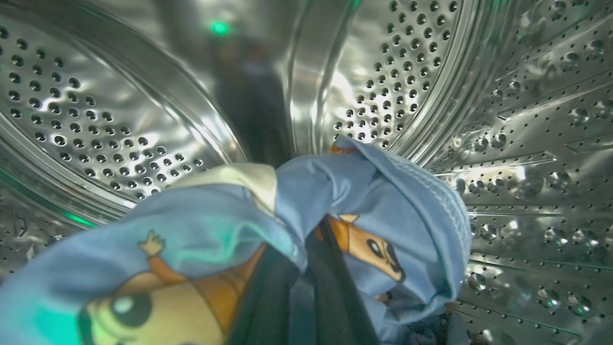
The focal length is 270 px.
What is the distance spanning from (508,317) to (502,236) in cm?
6.3

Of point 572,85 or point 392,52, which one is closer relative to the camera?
point 572,85

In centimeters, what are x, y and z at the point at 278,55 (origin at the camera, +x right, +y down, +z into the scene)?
(-2.8, -11.4, 25.4)

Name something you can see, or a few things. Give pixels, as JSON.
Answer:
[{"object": "clothes", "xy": [223, 220]}]

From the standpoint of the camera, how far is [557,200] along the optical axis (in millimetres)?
199

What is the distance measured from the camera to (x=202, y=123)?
0.918ft

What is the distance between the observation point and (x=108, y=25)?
0.708ft

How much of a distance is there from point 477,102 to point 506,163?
0.267 feet

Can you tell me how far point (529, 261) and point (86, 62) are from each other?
16.09 inches

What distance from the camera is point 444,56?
287 millimetres

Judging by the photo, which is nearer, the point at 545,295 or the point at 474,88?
the point at 545,295

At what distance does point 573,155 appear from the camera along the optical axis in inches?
7.63

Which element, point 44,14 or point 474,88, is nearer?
point 44,14

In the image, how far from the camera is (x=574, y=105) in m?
0.194

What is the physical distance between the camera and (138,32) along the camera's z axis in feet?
0.733

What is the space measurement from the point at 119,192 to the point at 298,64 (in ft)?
0.804

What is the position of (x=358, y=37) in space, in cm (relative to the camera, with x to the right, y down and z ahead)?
(5.3, -13.7, 26.3)

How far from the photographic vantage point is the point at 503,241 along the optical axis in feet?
0.736
